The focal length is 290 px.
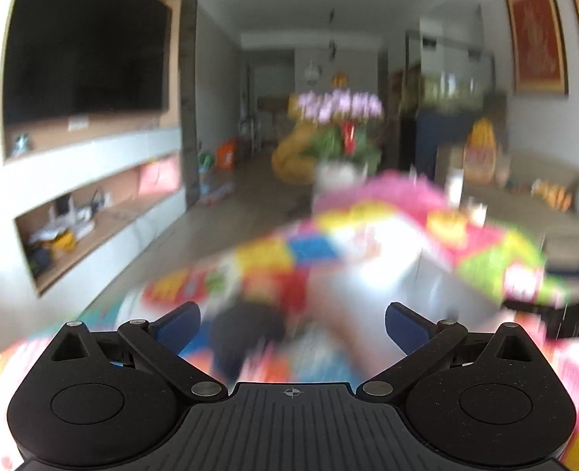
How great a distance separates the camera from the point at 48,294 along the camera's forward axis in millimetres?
851

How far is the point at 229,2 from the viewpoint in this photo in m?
3.077

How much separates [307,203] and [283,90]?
138.75 inches

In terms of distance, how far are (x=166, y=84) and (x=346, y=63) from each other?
393.3cm

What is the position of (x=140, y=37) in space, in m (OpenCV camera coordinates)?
(-1.012, -1.336, 1.444)

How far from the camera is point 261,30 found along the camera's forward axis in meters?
4.339

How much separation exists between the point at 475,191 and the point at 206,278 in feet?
5.552

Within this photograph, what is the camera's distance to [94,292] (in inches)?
45.81

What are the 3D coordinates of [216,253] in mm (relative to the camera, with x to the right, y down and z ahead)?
(-429, 105, 1684)

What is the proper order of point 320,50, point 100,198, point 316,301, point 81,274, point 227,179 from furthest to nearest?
1. point 320,50
2. point 227,179
3. point 100,198
4. point 81,274
5. point 316,301

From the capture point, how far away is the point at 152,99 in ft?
5.861

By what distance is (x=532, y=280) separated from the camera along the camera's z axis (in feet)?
1.360

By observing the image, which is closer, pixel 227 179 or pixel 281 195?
pixel 281 195

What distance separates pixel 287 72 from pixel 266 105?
781mm

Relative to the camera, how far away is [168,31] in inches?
69.71

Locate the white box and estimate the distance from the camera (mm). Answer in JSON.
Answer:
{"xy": [388, 273], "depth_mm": 404}

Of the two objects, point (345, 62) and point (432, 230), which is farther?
point (345, 62)

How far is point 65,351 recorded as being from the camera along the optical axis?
6.8 cm
